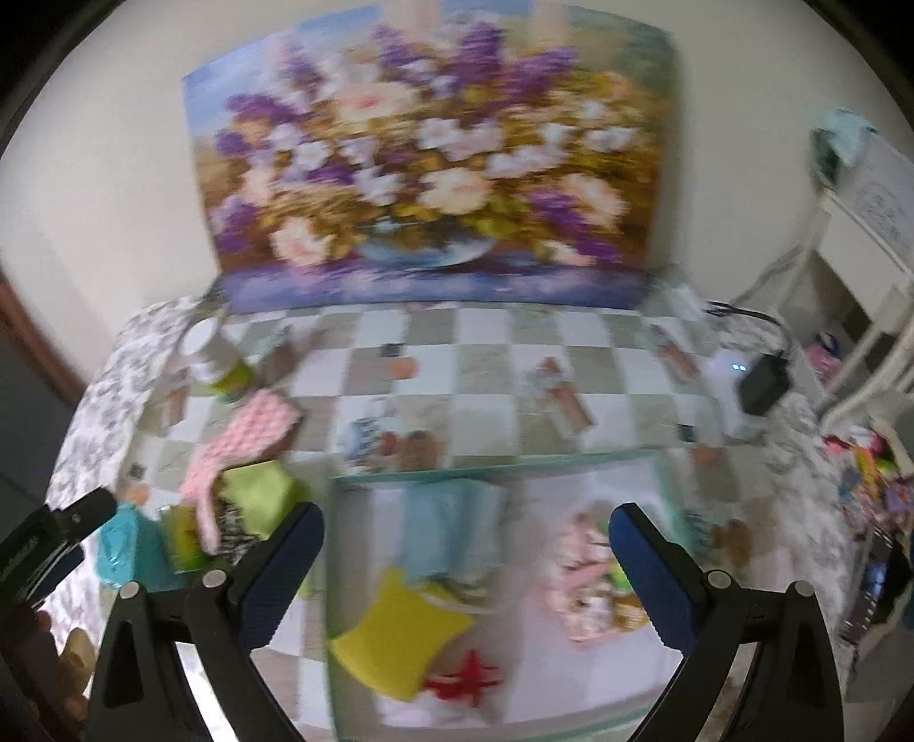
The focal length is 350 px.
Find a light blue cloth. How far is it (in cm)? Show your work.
Position in the image: (452, 519)
Opposite edges: (402, 528), (499, 535)
Span in the image = √((499 − 402)² + (535 − 528)²) = 97 px
Real span ≈ 7.5 cm
Depth = focal length × real span / span in the image = 350 × 7.5 / 97 = 27.1 cm
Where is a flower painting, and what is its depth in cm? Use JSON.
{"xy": [439, 148], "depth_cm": 30.6}
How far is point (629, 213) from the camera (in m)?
0.341
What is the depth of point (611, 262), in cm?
38.8
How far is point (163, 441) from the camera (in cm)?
32.9
